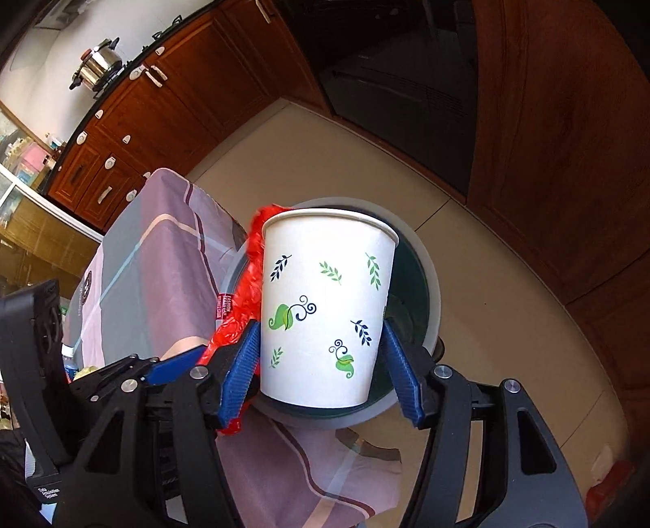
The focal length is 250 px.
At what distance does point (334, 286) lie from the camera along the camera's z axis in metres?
0.10

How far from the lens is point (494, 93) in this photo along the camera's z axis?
0.799ft

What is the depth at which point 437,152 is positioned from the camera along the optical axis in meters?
0.51

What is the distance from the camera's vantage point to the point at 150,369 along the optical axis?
0.14 metres

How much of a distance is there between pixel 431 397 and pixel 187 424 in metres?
0.07

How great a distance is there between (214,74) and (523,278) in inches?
56.75

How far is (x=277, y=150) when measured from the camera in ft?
3.46

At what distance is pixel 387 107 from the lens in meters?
0.54

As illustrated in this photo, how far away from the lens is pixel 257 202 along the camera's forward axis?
963mm

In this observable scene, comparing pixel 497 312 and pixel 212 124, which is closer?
pixel 497 312

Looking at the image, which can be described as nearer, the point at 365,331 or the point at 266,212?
the point at 365,331

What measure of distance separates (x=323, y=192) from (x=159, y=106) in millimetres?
903

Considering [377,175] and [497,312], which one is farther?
[377,175]

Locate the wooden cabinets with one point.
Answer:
[568,171]

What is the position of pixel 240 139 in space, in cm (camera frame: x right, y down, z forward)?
(-44.4, -66.9, 119.5)

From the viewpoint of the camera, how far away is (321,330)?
9.3 cm

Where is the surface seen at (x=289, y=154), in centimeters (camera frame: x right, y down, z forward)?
(-14.0, -46.6, 101.1)

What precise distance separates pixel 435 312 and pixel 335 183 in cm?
74.1

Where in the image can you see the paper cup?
[325, 308]
